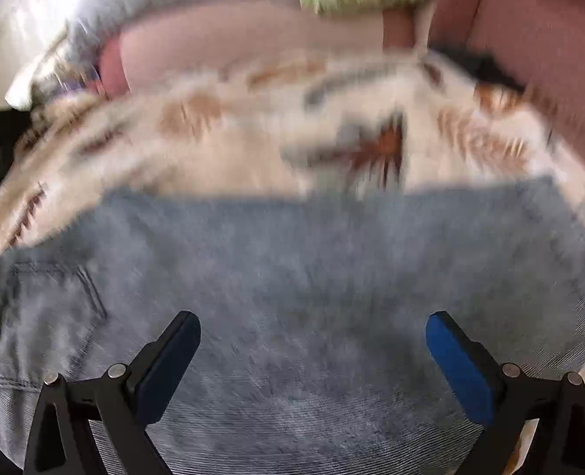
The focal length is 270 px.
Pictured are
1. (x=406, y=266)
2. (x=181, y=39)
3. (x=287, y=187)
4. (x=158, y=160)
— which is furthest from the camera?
(x=181, y=39)

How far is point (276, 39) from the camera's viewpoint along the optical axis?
18.41 inches

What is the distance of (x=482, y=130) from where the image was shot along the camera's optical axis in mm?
261

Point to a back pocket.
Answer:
[50, 308]

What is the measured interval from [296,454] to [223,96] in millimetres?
404

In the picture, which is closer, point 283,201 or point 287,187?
point 283,201

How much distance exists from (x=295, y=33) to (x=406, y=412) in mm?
642

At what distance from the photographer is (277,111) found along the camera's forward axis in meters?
0.298

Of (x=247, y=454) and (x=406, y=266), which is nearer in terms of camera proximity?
(x=247, y=454)

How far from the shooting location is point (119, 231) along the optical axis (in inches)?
7.31

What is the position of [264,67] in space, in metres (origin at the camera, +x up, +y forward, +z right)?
(0.308, 0.417, -0.055)

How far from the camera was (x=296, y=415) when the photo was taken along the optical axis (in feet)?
0.370

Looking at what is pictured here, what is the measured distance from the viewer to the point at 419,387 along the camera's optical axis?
0.113 meters

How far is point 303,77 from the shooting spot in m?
0.366

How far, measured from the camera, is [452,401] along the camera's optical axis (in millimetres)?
105

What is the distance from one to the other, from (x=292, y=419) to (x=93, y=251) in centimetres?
19.7

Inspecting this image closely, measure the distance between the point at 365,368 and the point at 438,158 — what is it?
0.200 m

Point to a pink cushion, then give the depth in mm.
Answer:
[225, 42], 458 mm

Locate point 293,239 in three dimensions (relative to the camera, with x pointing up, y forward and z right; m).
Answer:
(-0.002, 0.176, 0.001)
